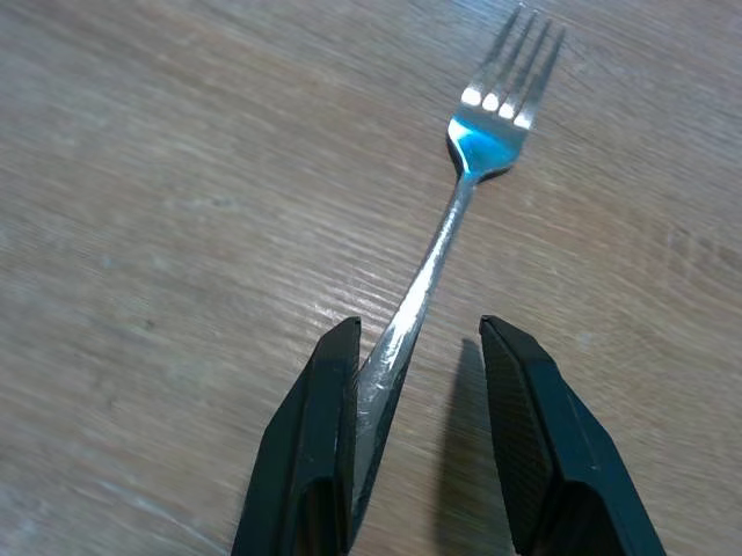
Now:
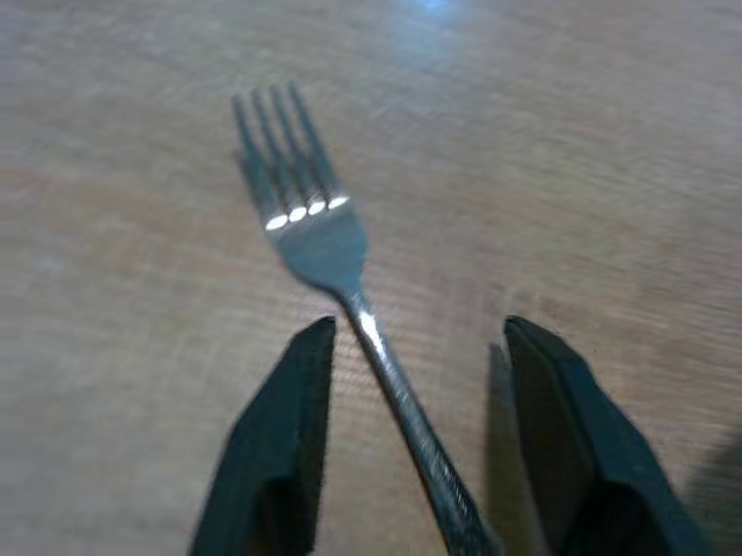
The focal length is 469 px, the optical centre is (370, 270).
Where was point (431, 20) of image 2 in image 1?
out of view
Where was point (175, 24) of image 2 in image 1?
out of view
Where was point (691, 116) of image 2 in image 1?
out of view
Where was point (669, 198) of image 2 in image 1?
out of view
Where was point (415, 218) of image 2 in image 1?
[622, 158]
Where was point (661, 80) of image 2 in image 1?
out of view
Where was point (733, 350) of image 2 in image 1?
out of view
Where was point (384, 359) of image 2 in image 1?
moved
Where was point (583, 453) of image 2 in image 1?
on the gripper
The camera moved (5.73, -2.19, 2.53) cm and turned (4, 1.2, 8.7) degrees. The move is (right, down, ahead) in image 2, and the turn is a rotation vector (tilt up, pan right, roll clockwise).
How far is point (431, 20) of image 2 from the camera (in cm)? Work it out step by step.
Match in image 1: out of view, so can't triangulate
Estimated depth ~ 15.9 cm
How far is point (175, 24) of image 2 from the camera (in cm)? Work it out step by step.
Match in image 1: out of view, so can't triangulate
Estimated depth ~ 14.3 cm
